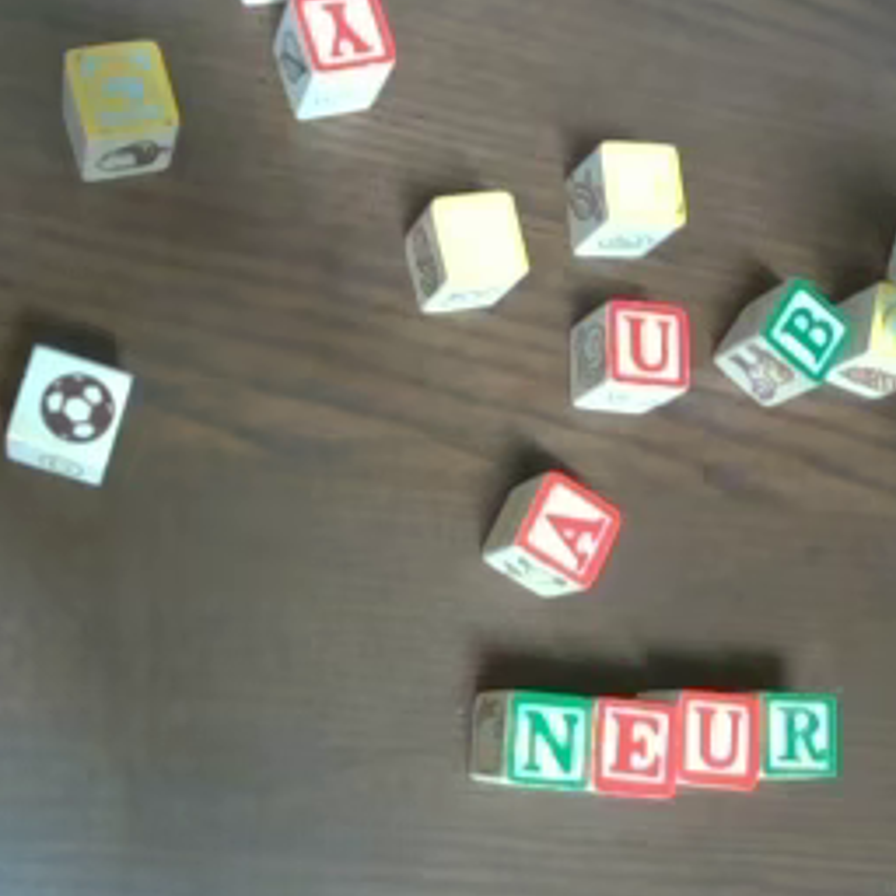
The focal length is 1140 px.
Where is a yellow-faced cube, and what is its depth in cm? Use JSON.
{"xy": [120, 106], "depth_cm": 35.4}
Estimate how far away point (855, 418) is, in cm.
44.1
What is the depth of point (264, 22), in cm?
40.4
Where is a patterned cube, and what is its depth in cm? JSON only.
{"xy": [635, 334], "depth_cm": 38.7}
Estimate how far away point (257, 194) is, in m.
0.393
